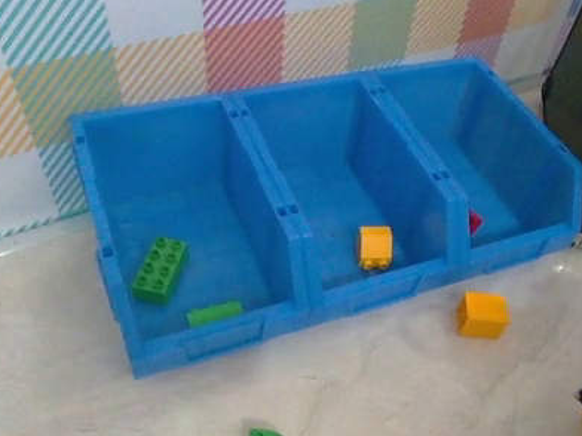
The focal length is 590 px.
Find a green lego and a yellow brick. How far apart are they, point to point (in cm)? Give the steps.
Green lego: pixel (159, 272), depth ≈ 54.4 cm
Yellow brick: pixel (483, 316), depth ≈ 55.0 cm
Gap in the image plane ≈ 30.7 cm
Depth gap = 55.0 - 54.4 = 0.6 cm
Distance = √(gap in the image plane² + depth gap²) = √(30.7² + 0.6²) = 30.7 cm
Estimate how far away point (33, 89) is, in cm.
50.8
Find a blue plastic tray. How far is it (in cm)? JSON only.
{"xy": [267, 178], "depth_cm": 51.4}
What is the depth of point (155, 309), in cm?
54.3
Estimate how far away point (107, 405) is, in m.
0.481
